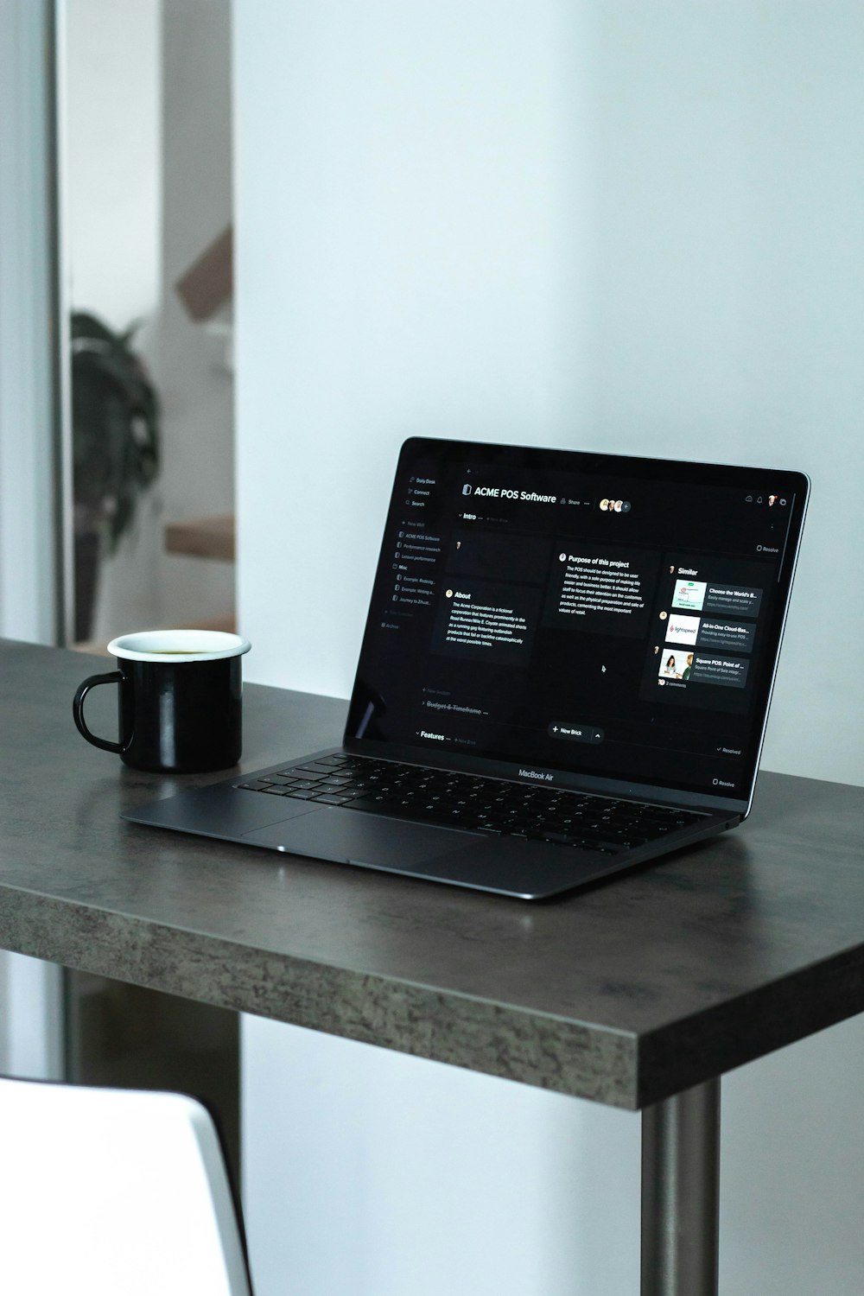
Input: closer one? the white mug rim / the laptop trackpad
1. the white mug rim
2. the laptop trackpad
Output: 2
Input: Determine the physical width of the black laptop computer.
1. 0.4 feet
2. 0.8 feet
3. 1.7 feet
4. 0.2 feet
Output: 2
Input: will need to grip the black enamel mug, how wide is it
1. 0.5 feet
2. 0.2 feet
3. 0.3 feet
Output: 3
Input: From end to end, how long is the white mug rim?
1. 0.5 feet
2. 0.2 feet
3. 0.3 feet
4. 0.1 feet
Output: 3
Input: What's the physical length of the laptop trackpad?
1. 0.2 feet
2. 0.4 feet
Output: 2
Input: longest dimension the laptop keyboard
1. 0.5 feet
2. 0.3 feet
3. 0.8 feet
Output: 3
